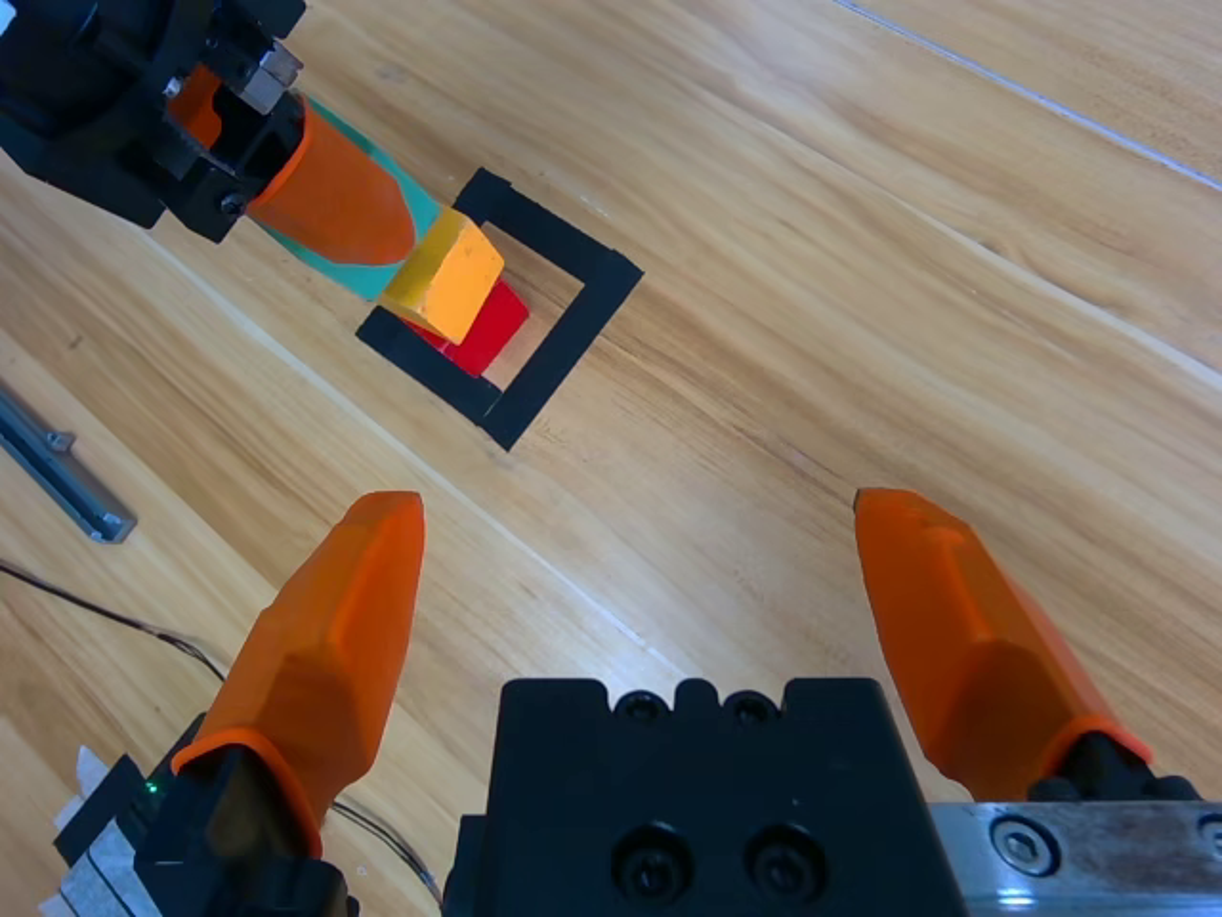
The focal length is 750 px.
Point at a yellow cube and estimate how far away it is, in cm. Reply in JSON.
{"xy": [440, 291], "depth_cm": 27.7}
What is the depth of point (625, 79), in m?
0.357
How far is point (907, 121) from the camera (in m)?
0.325
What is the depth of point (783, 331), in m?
0.323
